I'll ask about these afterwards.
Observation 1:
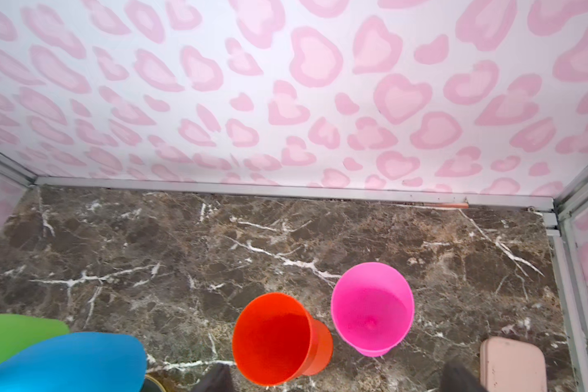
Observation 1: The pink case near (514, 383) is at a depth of 34.8 centimeters.
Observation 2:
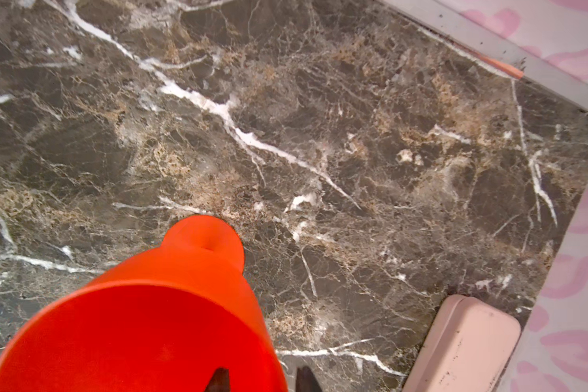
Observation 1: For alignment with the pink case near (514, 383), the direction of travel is right.
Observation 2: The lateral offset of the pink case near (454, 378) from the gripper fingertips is 19.1 centimeters right.
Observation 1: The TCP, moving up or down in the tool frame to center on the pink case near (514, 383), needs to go 23.9 centimeters down.
